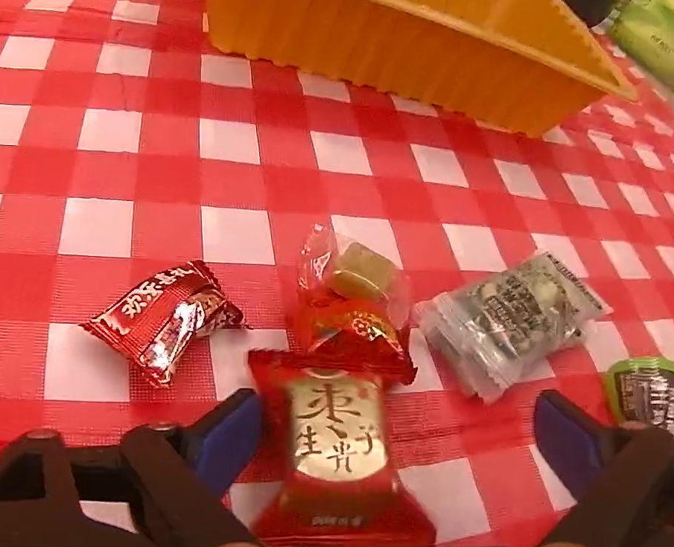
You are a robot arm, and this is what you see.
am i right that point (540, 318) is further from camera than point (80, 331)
Yes.
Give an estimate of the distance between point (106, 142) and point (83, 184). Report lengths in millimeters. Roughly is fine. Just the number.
27
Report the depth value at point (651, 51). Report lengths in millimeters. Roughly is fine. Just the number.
569
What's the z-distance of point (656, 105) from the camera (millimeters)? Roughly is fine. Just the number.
463
